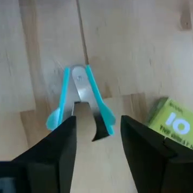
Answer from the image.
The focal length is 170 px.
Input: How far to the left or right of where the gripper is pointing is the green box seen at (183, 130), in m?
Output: 0.065 right
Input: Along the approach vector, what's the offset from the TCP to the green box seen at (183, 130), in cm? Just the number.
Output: 2.0
